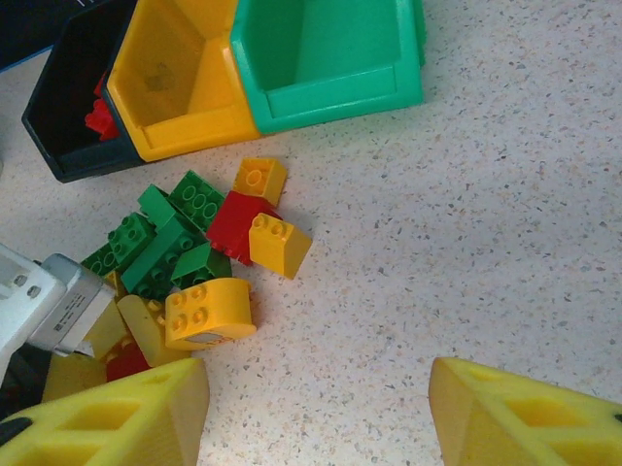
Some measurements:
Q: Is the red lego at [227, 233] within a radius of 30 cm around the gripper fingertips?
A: Yes
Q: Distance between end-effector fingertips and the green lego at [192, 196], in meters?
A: 0.242
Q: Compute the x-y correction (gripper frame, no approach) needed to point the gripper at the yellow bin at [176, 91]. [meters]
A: 0.135 left, 0.036 up
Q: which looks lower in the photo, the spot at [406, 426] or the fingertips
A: The spot at [406, 426]
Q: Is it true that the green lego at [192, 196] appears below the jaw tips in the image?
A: No
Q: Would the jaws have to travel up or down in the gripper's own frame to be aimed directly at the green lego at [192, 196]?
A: down
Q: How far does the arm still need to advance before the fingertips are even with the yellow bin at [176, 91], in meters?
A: 0.322
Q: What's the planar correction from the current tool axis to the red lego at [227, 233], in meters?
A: 0.061 left, 0.042 down
